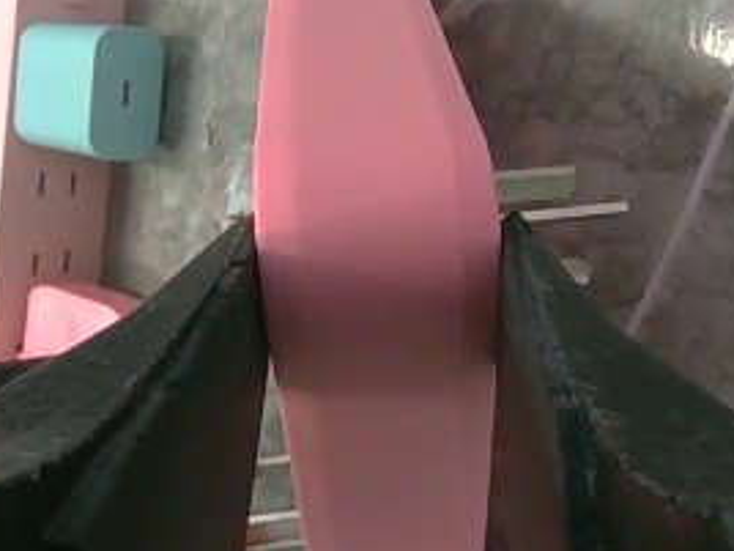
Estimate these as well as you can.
If this photo were rotated 180 degrees, which side would the teal block-shaped plug located at (86, 75) be on, left or right?
right

Looking at a see-through print of this image from the printed side, is the pink triangular socket block located at (373, 157) to the right or left of the teal block-shaped plug located at (86, 75)?
right

